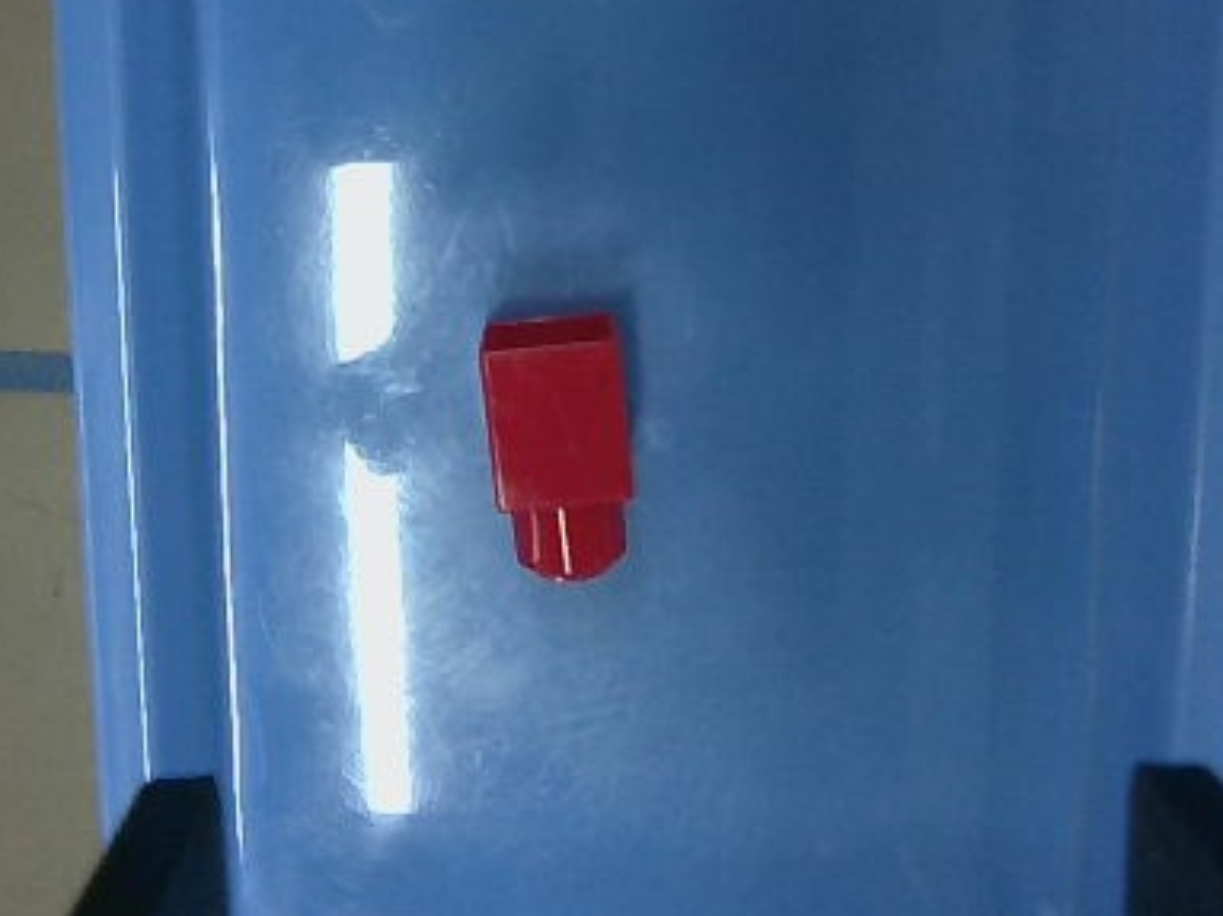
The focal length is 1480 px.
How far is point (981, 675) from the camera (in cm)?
34.8
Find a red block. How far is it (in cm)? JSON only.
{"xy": [557, 445], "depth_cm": 31.5}
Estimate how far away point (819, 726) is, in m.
0.35
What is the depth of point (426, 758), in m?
0.35
